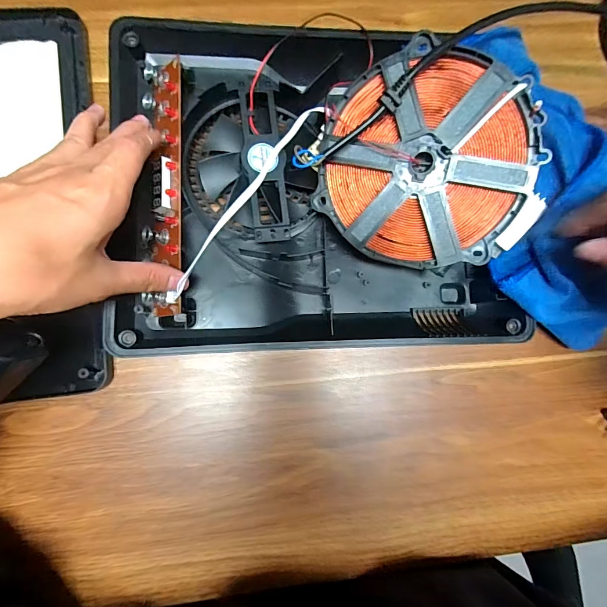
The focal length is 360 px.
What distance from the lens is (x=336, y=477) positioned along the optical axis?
0.328 metres

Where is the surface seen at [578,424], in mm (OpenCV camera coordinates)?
(269, 118, 354)

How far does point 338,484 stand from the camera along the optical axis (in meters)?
0.328

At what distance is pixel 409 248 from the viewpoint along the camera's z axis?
0.301 meters

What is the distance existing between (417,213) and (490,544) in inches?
12.19

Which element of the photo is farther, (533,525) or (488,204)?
(533,525)

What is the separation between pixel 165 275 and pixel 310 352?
0.480 feet

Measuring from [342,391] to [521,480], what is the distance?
19.2 cm

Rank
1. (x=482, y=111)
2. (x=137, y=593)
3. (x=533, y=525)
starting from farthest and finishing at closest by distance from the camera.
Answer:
(x=533, y=525), (x=137, y=593), (x=482, y=111)

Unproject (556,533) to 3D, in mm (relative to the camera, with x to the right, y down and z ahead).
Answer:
(237, 216, 340)

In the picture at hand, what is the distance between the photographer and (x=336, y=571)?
318 mm

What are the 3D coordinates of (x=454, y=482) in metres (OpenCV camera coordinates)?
(0.139, 0.166, 0.335)

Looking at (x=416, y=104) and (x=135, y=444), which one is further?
(x=135, y=444)

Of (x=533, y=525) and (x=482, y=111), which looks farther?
(x=533, y=525)

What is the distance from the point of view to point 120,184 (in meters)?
0.218

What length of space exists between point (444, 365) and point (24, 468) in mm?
376

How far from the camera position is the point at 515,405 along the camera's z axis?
0.347 meters

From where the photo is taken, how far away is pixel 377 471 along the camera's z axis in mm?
332

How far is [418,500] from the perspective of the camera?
33.0 cm

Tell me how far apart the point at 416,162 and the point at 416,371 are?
186mm

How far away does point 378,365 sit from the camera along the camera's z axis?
34.0 centimetres

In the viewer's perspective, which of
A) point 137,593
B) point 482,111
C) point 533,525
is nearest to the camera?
point 482,111

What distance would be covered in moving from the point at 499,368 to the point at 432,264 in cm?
13.6
